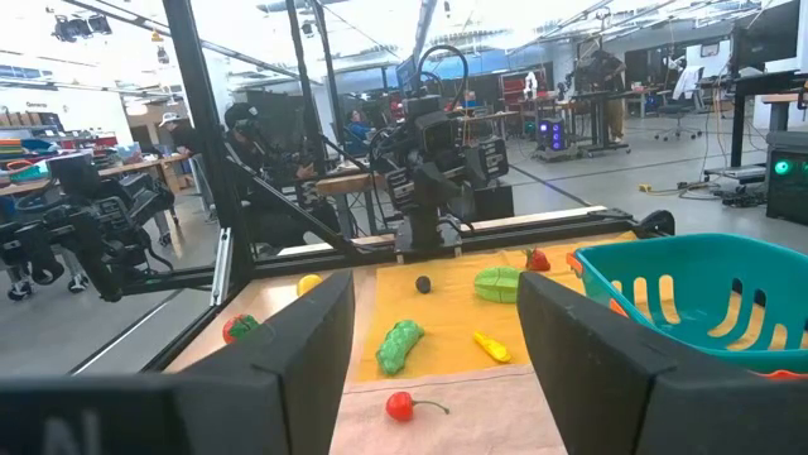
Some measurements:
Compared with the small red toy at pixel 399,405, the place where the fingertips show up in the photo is higher.
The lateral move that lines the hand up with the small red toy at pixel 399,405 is 0.014 meters left.
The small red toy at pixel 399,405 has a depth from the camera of 0.361 meters.
